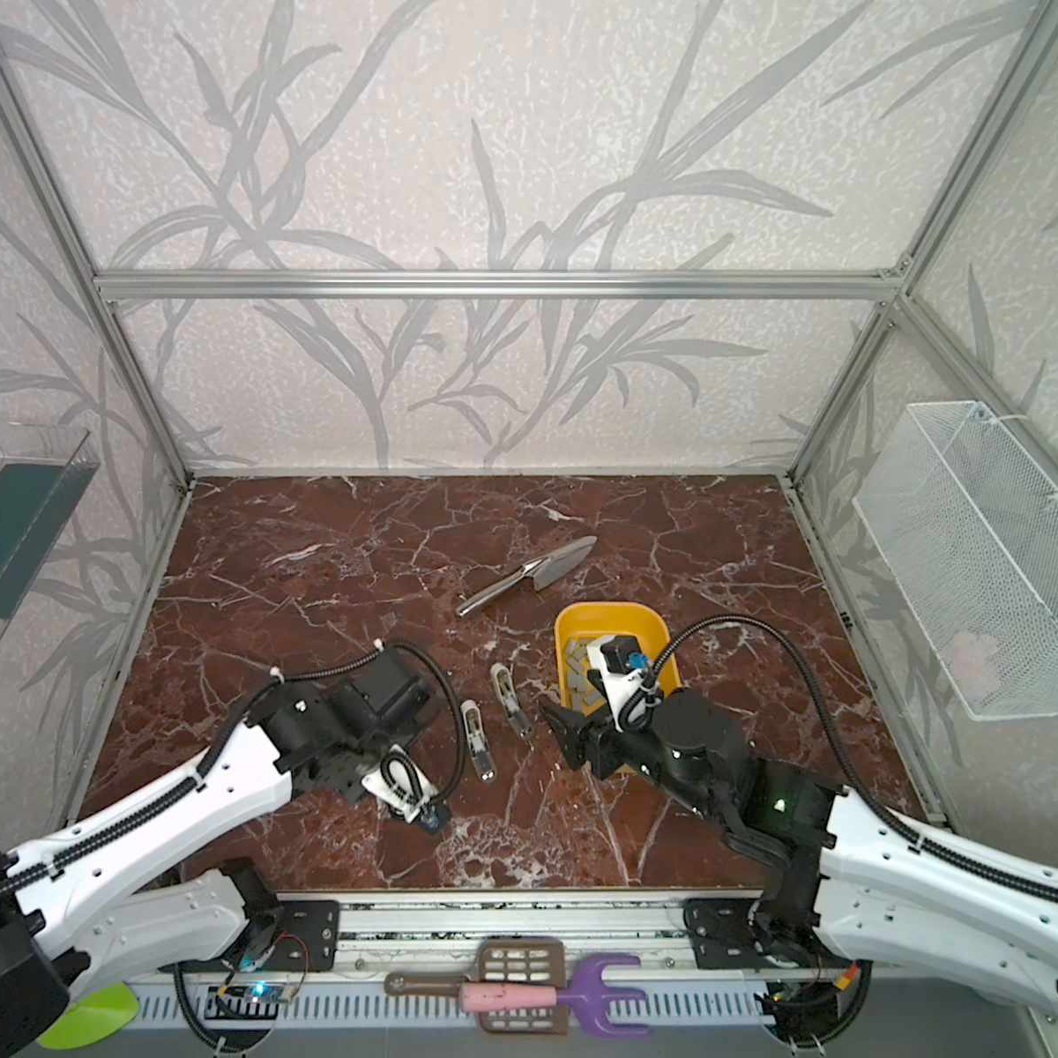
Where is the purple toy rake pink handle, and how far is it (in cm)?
(591, 993), 70.1 cm
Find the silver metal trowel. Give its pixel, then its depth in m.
(547, 569), 1.086 m
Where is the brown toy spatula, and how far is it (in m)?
(524, 961), 0.743 m
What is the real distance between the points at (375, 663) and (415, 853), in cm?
35.4
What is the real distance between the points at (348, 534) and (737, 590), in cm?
66.8
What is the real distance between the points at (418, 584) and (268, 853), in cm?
44.7
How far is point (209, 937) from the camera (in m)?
0.605
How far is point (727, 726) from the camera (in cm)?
55.0
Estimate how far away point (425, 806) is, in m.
0.643
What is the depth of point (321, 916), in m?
0.761
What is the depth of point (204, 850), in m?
0.488
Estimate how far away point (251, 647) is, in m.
1.003
